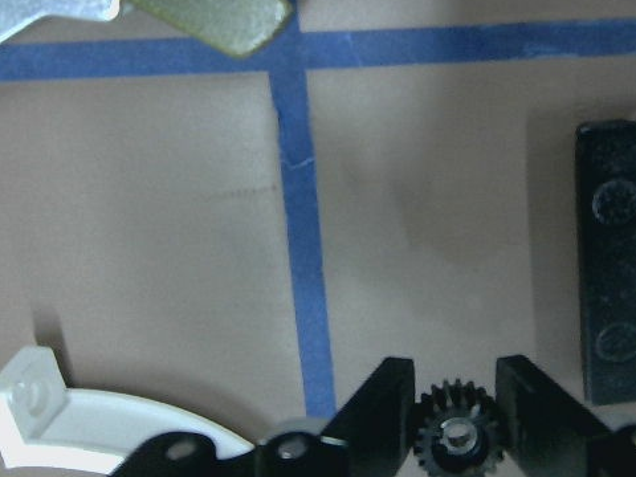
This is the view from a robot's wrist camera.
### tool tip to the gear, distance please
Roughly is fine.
0.02 m

